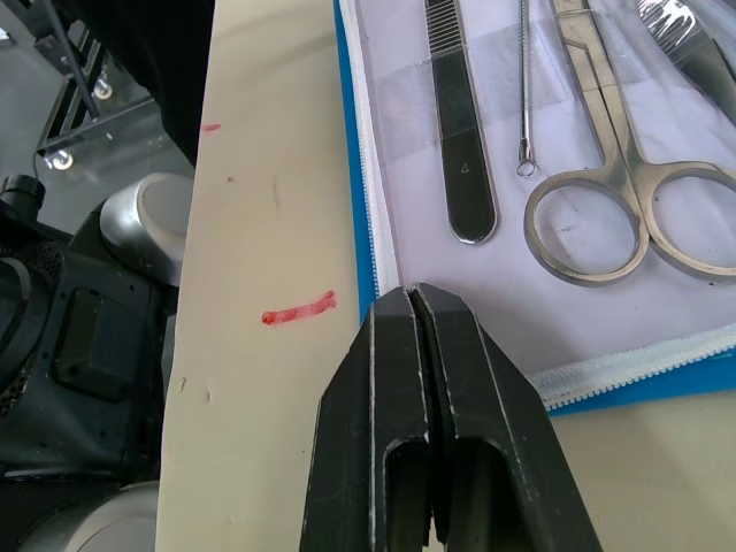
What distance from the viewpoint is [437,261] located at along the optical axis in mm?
107

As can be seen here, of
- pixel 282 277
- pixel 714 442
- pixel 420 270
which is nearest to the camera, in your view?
pixel 714 442

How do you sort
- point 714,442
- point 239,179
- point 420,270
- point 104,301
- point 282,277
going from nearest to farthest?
point 714,442 → point 420,270 → point 282,277 → point 239,179 → point 104,301

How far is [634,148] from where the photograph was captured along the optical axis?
0.103m

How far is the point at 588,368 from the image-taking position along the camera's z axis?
0.280 ft

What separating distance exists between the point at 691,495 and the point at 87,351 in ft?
0.833

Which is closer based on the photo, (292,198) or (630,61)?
(630,61)

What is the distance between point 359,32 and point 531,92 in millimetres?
68

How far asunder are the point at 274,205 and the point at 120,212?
223mm

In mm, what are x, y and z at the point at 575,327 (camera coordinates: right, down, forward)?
(42, 11, 90)

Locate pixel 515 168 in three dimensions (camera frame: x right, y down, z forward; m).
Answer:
(0.037, -0.026, 0.112)

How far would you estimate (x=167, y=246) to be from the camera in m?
0.329

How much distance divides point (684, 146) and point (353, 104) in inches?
3.66

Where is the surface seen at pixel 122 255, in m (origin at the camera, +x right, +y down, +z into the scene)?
(-0.169, -0.012, 0.315)

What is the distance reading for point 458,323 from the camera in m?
0.077

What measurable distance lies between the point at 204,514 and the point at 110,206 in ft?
0.924

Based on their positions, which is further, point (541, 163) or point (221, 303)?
point (221, 303)

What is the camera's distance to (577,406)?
8.4 cm

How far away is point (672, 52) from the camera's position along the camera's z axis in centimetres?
11.3

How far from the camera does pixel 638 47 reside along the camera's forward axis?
0.383 feet

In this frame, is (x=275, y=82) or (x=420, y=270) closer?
(x=420, y=270)

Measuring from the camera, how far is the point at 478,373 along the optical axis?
0.215 feet

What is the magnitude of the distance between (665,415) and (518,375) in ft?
0.124
